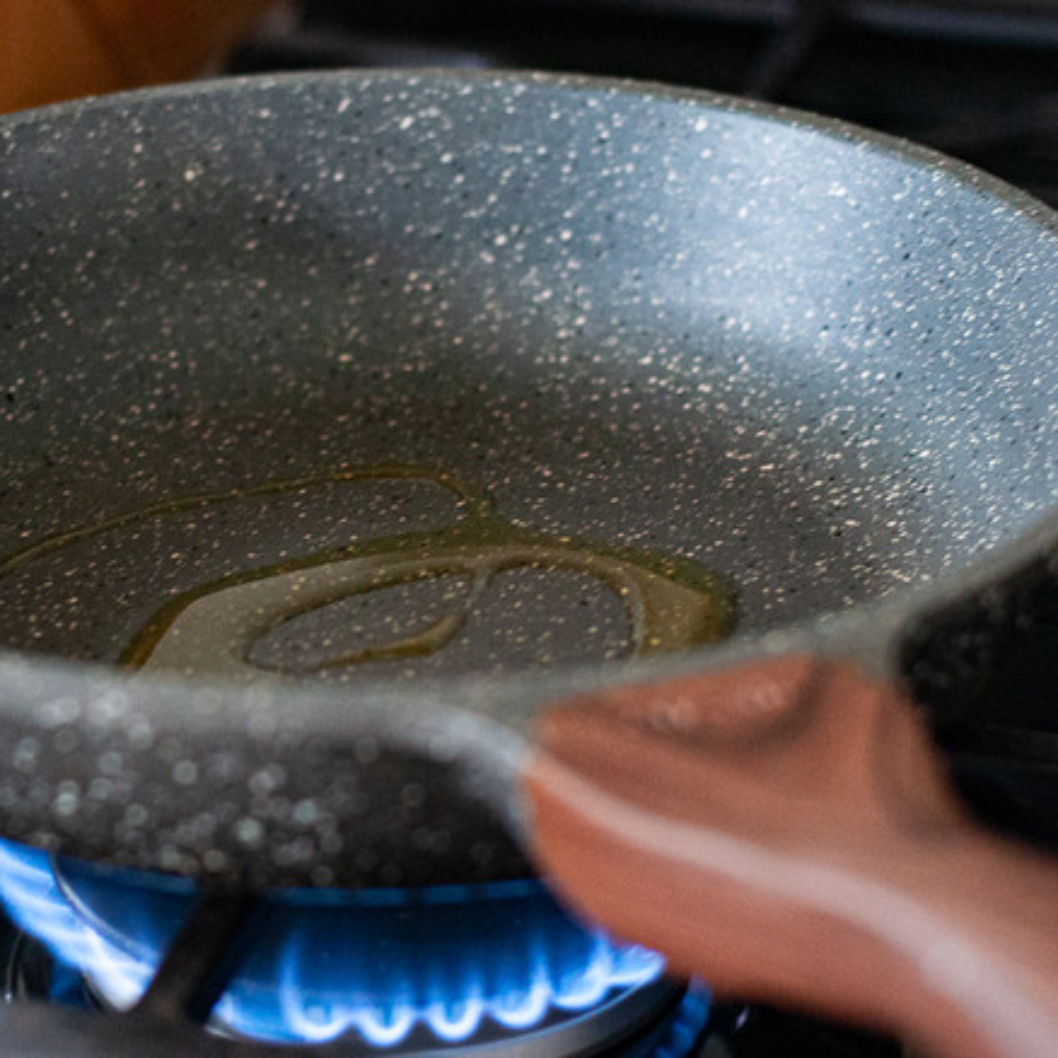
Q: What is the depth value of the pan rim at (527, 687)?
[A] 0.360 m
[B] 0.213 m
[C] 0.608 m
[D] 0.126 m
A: A
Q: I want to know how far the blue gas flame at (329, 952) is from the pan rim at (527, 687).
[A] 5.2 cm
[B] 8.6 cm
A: B
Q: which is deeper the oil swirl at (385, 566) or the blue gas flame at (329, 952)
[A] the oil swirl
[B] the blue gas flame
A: A
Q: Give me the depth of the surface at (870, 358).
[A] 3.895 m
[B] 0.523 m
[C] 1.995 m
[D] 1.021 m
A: B
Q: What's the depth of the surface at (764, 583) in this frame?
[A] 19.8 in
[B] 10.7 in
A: A
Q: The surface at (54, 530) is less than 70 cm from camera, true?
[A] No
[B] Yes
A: B
